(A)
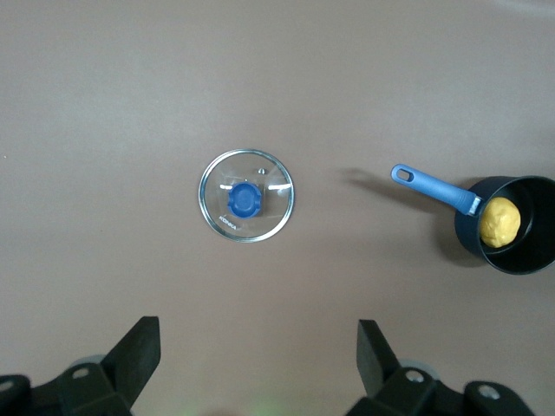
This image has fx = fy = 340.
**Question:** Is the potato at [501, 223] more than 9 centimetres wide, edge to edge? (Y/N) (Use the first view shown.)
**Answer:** N

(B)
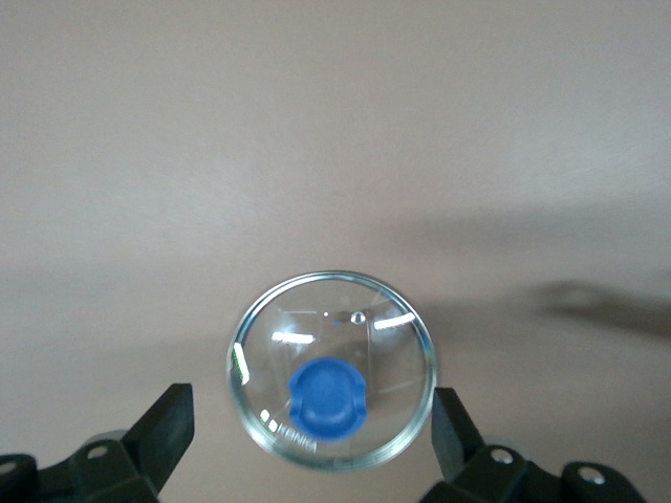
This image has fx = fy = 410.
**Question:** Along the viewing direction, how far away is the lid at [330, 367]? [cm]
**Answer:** 28.6 centimetres

